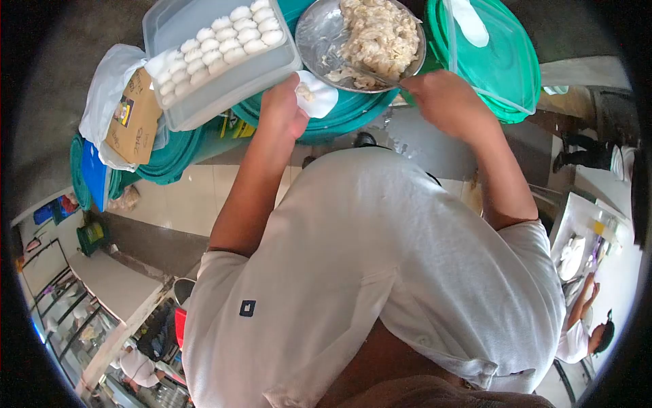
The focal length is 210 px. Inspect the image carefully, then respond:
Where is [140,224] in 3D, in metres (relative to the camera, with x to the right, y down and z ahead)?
(-2.160, 0.318, 1.642)

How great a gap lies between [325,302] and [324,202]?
0.120 metres

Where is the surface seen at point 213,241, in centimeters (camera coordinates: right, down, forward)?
(-19.0, 7.3, 30.0)

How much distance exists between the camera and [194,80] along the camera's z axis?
29.0 centimetres

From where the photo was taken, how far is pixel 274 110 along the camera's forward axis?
27.0 centimetres

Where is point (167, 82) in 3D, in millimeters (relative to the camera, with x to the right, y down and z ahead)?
(-333, -235, 284)

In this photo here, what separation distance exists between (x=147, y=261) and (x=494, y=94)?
10.417 ft

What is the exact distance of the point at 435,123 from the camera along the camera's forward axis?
0.759 feet

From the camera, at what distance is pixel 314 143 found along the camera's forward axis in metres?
0.443

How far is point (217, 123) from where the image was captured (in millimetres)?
504

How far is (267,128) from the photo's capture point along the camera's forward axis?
273mm

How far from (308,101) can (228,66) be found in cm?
16.7

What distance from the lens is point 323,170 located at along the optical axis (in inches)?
11.65

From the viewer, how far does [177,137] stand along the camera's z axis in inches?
17.02

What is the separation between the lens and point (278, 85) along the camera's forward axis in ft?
0.893
